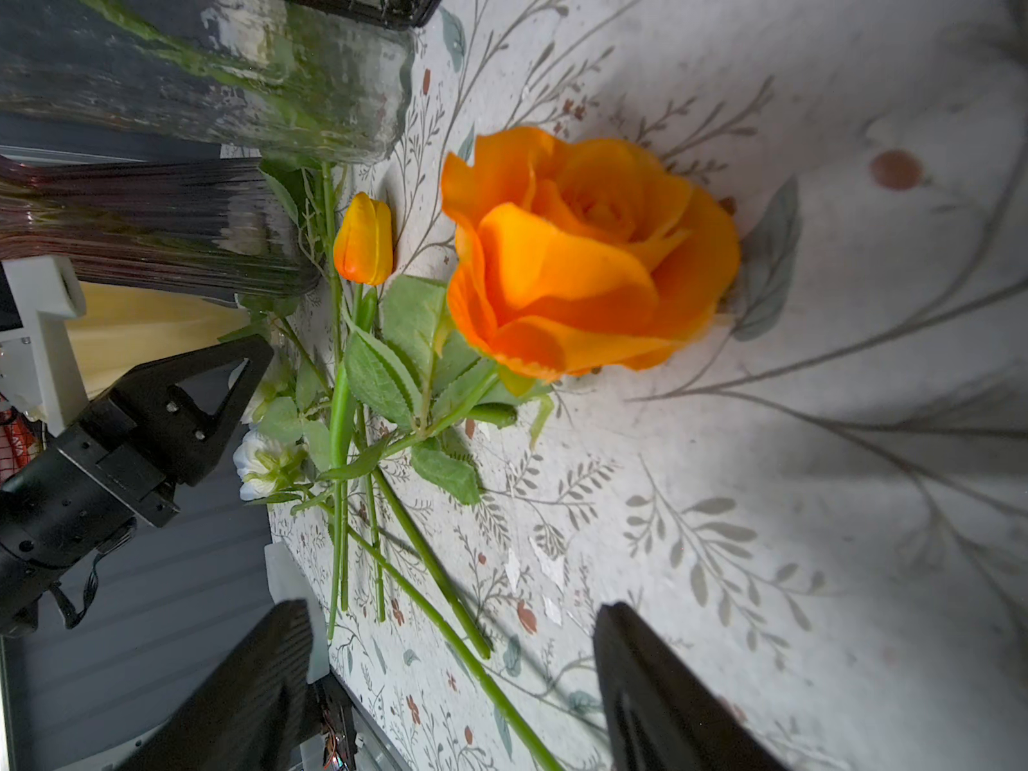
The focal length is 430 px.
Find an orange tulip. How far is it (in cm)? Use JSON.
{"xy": [365, 236], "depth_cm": 23.6}
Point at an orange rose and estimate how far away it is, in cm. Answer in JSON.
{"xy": [596, 247], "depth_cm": 8.5}
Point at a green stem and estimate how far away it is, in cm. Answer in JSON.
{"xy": [471, 662], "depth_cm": 21.5}
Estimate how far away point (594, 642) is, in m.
0.092
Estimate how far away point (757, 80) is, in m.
0.096
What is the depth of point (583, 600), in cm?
15.9
